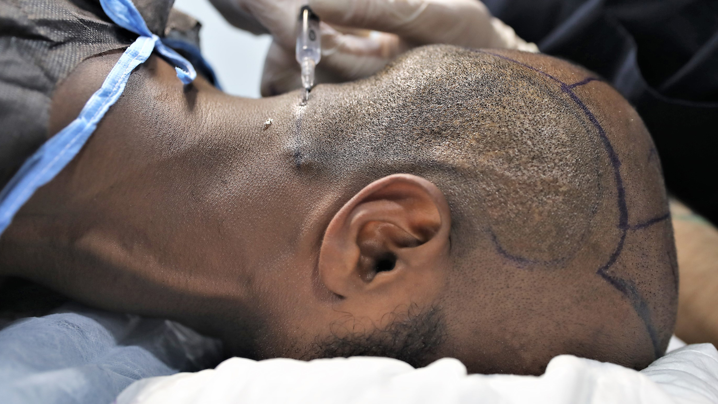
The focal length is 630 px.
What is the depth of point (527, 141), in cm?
22.8
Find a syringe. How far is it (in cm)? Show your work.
Location: (308, 46)
Edges: (306, 99), (308, 6)
Size in pixels = √((308 - 306)² + (99 - 6)²) = 93 px
Physical size ≈ 4.5 cm
Depth = focal length · physical size / size in pixels = 630 · 4.5 / 93 = 30.5 cm
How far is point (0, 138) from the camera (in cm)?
19.9
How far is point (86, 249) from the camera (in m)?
0.234
